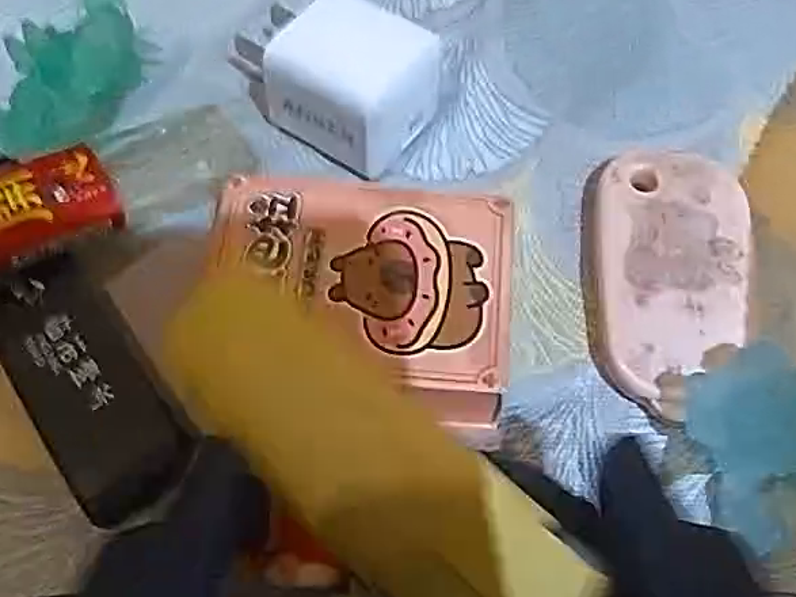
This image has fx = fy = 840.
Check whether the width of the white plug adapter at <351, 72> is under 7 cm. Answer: yes
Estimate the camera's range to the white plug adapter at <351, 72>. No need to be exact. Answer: 16 cm
